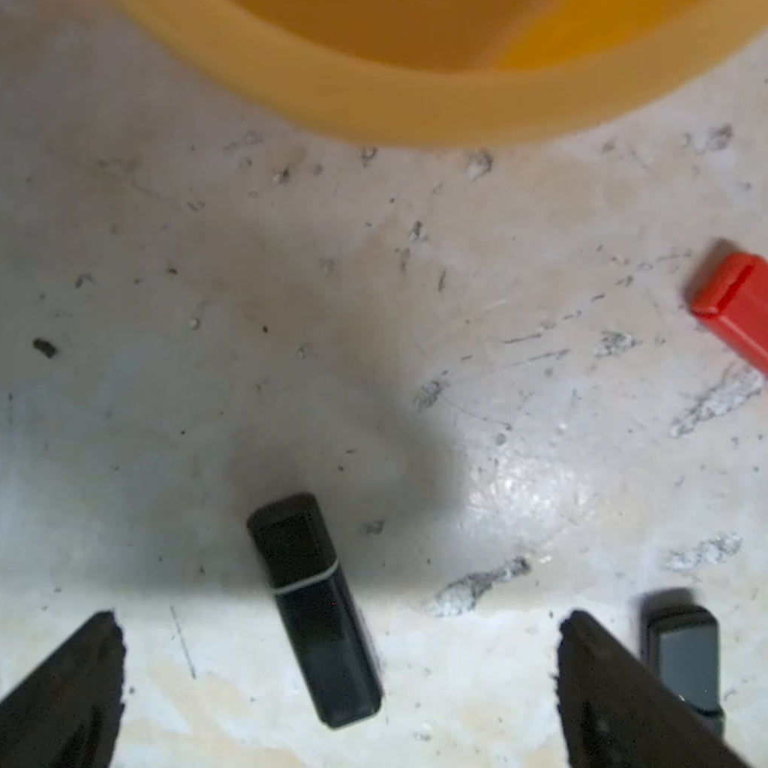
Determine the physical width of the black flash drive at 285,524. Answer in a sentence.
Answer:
In reality, the black flash drive at 285,524 is 1.7cm wide.
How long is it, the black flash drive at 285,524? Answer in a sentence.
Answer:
The estimate for the length of the black flash drive at 285,524 is 5.9cm.
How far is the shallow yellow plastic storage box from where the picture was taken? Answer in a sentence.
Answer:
Looking through the camera, the shallow yellow plastic storage box is about 10.6cm away.
